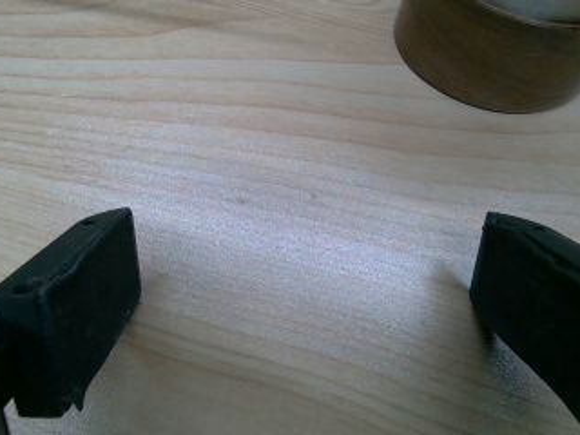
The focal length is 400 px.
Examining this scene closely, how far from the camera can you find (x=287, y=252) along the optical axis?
10.6 cm

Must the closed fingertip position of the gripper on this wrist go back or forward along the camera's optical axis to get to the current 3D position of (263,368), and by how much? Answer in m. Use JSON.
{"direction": "back", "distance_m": 0.020}

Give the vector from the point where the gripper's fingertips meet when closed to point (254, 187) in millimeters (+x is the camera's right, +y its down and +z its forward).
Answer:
(-14, -15, 2)

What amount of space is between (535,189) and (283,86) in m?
0.08

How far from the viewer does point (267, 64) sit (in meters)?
0.14

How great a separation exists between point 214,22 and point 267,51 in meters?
0.03

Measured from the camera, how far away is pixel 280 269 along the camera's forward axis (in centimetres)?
10.4

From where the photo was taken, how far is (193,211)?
4.35 inches

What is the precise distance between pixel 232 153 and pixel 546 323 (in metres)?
0.09

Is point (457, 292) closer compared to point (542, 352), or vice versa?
point (542, 352)

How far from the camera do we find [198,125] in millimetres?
123

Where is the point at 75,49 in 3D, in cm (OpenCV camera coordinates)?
(-7.7, -6.0, 13.6)

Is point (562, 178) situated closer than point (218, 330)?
No

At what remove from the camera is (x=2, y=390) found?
0.173 feet

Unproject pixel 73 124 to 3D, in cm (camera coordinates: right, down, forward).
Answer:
(-6.9, -3.0, 12.2)

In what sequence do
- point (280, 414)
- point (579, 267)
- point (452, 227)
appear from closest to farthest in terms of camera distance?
1. point (579, 267)
2. point (280, 414)
3. point (452, 227)

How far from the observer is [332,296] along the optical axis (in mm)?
101

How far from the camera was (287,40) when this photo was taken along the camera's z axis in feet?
0.46

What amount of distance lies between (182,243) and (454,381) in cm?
7.6

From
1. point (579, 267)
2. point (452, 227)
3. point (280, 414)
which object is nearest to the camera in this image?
point (579, 267)

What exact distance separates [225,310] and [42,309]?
50mm

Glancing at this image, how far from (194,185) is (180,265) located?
2.4 centimetres

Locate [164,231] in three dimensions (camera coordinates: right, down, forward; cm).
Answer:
(-3.5, 0.4, 10.7)

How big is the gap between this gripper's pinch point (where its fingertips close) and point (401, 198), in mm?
31

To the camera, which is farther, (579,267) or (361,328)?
(361,328)

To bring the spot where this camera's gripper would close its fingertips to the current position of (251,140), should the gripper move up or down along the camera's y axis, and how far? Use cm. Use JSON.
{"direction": "up", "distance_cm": 3.0}

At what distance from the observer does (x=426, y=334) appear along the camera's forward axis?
0.10 metres
